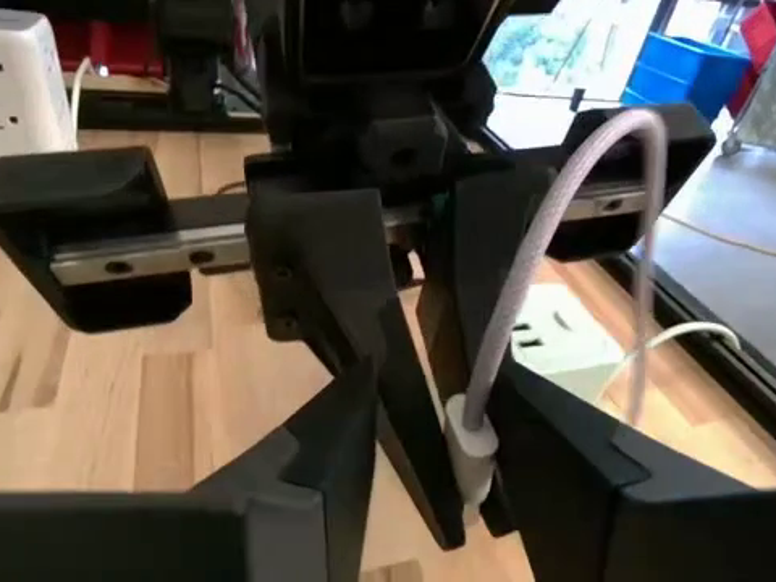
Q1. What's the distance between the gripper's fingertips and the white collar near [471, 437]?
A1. approximately 1.4 centimetres

